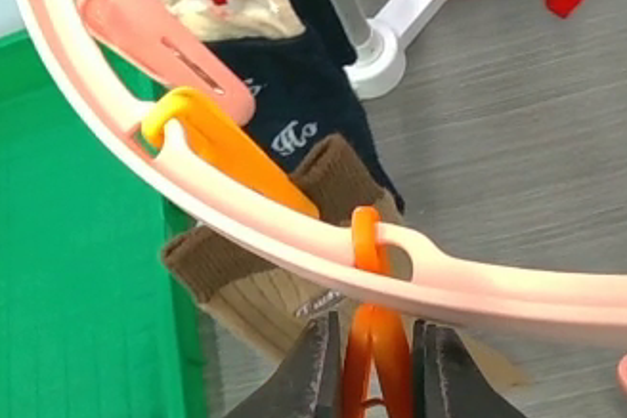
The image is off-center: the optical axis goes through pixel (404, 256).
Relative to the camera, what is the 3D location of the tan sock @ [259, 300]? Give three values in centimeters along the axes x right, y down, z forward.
[-5.0, 1.5, 25.7]
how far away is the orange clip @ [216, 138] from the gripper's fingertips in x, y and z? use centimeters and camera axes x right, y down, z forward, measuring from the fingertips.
[-4.1, -4.5, 2.4]
